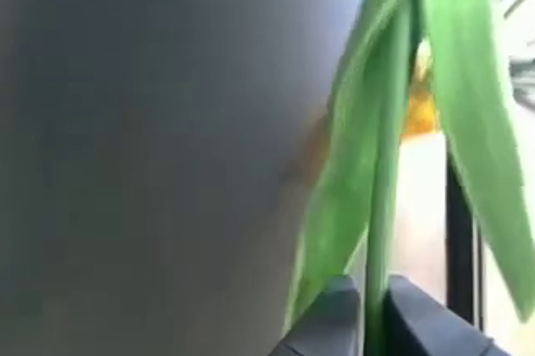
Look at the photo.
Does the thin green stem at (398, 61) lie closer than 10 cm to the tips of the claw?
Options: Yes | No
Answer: Yes
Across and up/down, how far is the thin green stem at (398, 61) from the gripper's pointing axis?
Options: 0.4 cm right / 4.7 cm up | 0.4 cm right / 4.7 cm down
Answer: 0.4 cm right / 4.7 cm up
